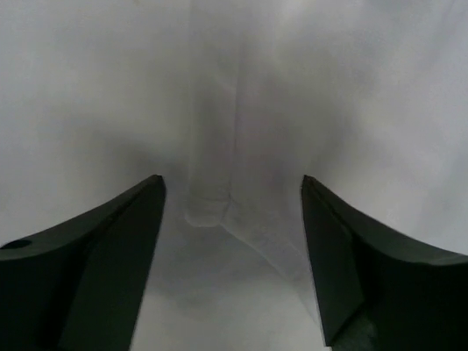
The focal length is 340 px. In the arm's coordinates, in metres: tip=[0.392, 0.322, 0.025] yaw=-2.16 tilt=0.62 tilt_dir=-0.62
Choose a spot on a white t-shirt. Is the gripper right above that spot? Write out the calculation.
White t-shirt: pixel (231, 63)
Spot straight below the gripper: (232, 176)
Gap right in the image: about 0.000 m
Gap up in the image: about 0.050 m
Image right, in the arm's axes = (cos(yaw), sin(yaw)) = (cos(-2.16), sin(-2.16)) = (-0.556, -0.831)
Image up, in the arm's axes = (-sin(yaw), cos(yaw)) = (0.831, -0.556)
Move = gap right * image right + gap up * image up = 0.000 * (-0.556, -0.831) + 0.050 * (0.831, -0.556) = (0.042, -0.028) m
Goal = tip + move = (0.392, 0.322) + (0.042, -0.028) = (0.434, 0.294) m
Length of the move = sqrt(0.042^2 + (-0.028)^2) = 0.050 m
Lined up (within 0.02 m)? 0.050 >= 0.02, so no
